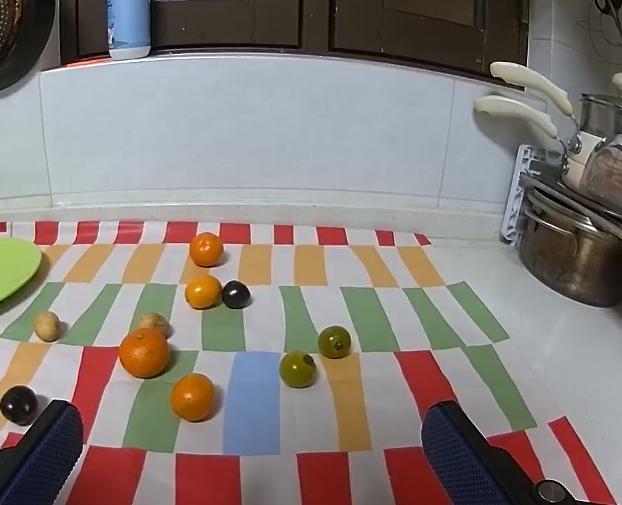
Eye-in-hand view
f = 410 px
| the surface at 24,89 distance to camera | 444 mm. |
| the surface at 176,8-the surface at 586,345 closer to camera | The surface at 586,345. |
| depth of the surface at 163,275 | 449 mm. |
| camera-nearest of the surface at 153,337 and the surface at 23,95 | The surface at 153,337. |
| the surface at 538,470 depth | 238 mm. |
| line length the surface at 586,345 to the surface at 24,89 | 798 mm. |
